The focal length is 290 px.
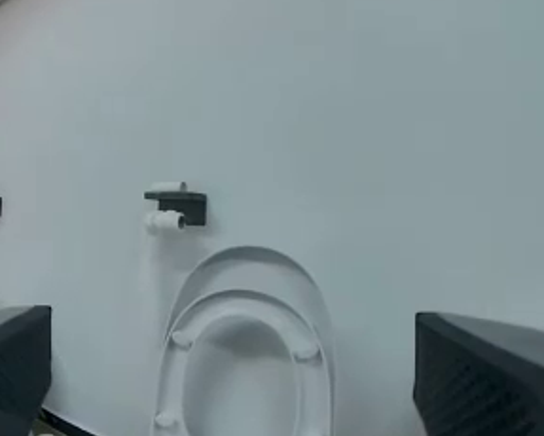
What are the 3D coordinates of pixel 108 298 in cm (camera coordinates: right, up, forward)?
(-55.9, -29.7, 90.4)

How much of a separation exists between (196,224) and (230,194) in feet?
0.44

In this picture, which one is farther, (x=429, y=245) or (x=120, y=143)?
(x=120, y=143)

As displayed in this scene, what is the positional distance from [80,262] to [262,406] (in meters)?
0.81

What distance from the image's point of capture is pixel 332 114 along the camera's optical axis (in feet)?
2.59

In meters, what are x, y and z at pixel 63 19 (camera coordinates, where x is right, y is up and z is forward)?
(-1.008, 0.962, 0.984)

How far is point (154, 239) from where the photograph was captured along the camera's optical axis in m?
0.88

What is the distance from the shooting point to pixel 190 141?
859mm

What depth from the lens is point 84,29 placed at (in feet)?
3.13

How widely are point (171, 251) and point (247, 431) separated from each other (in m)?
0.54

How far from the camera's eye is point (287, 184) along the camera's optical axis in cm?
81.0

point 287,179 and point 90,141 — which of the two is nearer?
point 287,179

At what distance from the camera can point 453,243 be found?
73.4cm

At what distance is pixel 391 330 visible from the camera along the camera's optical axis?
29.87 inches

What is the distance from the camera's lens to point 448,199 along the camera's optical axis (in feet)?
2.42

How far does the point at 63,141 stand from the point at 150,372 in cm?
94.7

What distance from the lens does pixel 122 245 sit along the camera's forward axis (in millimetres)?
895

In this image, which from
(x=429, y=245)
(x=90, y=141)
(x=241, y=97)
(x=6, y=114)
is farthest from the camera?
(x=6, y=114)

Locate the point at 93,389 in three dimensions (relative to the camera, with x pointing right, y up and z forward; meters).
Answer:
(-0.658, -0.689, 0.918)

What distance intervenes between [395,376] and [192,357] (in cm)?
56.7

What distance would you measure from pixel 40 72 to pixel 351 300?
160.3 centimetres

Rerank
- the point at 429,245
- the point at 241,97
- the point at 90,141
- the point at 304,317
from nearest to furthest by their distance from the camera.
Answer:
the point at 304,317 → the point at 429,245 → the point at 241,97 → the point at 90,141

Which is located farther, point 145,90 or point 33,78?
point 33,78
